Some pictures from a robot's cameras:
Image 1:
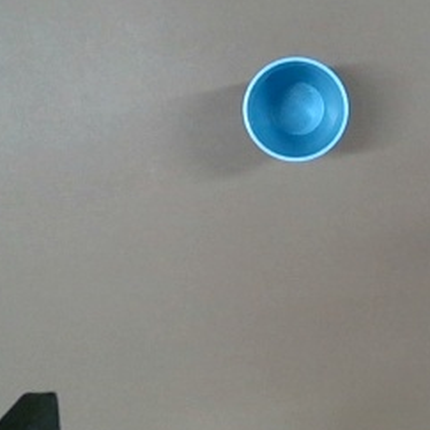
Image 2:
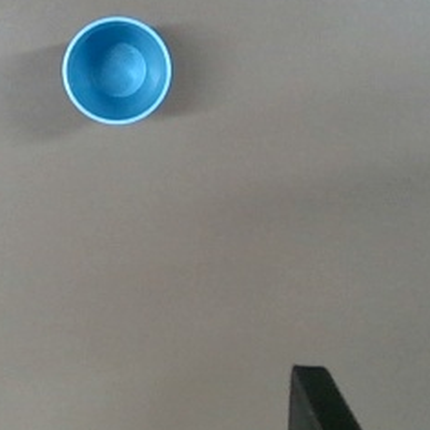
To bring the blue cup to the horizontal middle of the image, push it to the right.
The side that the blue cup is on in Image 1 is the right.
